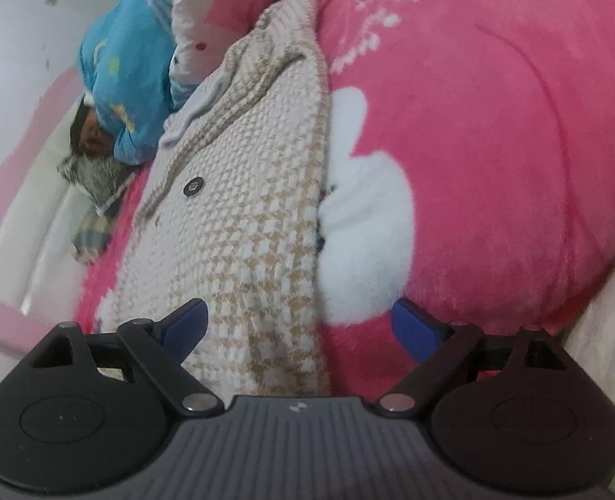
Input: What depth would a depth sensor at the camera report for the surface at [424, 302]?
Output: Roughly 13.5 cm.
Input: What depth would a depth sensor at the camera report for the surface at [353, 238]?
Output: Roughly 16.7 cm.
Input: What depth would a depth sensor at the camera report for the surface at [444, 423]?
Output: Roughly 5.2 cm.
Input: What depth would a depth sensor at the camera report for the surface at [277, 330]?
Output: Roughly 17.4 cm.
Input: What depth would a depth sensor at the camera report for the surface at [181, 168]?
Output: Roughly 43.0 cm.
